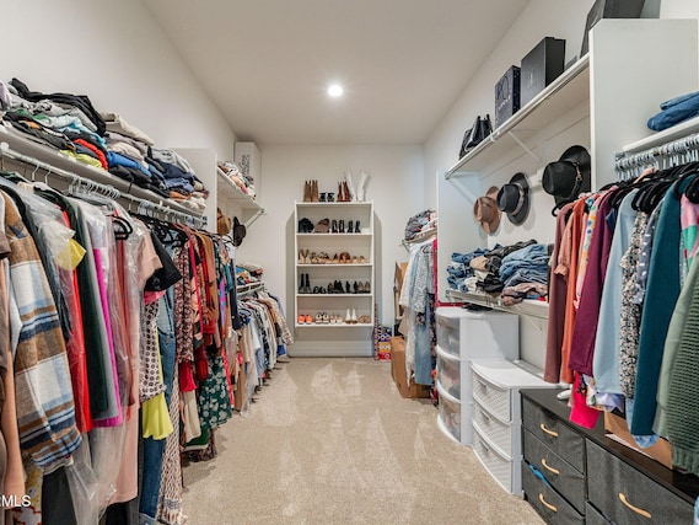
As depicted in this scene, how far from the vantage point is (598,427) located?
5.07 ft

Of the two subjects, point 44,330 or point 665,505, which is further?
point 665,505

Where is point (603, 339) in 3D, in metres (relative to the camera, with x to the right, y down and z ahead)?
(0.71, 0.22, 1.07)

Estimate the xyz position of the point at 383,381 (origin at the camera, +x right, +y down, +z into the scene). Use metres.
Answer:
(0.35, 1.23, 3.90)

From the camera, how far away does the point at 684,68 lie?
1.35 m

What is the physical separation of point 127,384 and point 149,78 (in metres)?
2.14

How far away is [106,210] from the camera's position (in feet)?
4.26

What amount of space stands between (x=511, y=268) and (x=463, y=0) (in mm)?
1687

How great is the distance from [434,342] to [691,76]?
2.43m

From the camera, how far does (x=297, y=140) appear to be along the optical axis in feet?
15.9

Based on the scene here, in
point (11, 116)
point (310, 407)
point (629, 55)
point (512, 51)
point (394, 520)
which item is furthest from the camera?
point (310, 407)

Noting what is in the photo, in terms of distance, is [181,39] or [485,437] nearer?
[485,437]

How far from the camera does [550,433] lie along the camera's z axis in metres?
1.74

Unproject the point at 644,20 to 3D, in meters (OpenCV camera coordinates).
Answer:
(1.00, -0.82, 1.31)

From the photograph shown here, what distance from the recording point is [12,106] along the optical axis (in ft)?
3.98

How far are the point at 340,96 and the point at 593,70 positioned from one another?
263 centimetres

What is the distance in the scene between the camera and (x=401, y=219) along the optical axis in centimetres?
511

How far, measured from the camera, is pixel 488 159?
113 inches

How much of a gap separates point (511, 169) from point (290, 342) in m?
2.84

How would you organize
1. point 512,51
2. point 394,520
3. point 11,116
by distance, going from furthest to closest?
point 512,51 > point 394,520 > point 11,116

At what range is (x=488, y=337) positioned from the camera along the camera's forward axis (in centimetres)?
260

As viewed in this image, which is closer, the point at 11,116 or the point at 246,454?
the point at 11,116

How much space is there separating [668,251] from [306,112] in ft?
11.9
